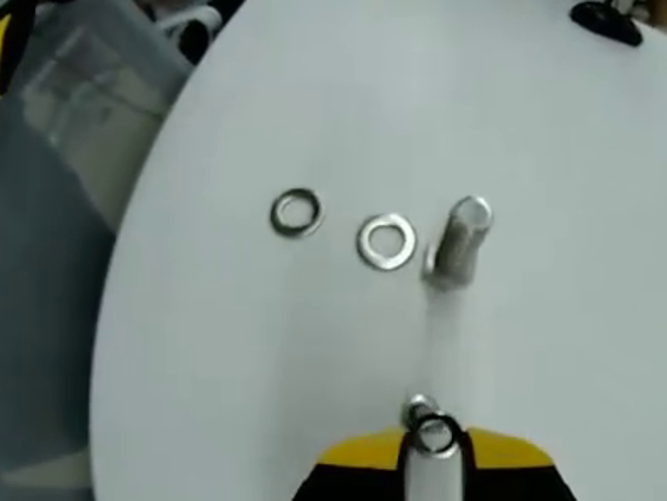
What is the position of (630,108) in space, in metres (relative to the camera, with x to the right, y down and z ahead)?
(0.280, -0.153, 0.241)

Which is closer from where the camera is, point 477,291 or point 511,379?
point 511,379

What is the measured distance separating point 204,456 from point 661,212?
14.77 inches

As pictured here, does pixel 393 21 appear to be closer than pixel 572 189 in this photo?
No

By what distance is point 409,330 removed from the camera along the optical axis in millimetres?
192

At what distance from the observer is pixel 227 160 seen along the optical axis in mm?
259

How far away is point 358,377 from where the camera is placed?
186mm

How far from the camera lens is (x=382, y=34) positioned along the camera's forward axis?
0.999 feet

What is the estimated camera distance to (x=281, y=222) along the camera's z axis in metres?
0.229

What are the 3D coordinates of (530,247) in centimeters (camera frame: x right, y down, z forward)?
(12.3, -0.3, 20.0)

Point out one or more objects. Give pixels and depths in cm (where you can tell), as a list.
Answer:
- large bolt (461, 241): 15.2 cm
- small dark washer (437, 439)

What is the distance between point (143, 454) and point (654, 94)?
1.879 feet

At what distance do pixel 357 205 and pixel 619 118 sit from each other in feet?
0.857

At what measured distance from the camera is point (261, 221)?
9.17 inches

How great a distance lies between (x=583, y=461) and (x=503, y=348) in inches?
3.55

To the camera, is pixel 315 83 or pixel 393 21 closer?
pixel 315 83

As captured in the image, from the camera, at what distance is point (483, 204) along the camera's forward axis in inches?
5.65

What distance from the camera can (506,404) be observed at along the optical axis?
0.546 feet
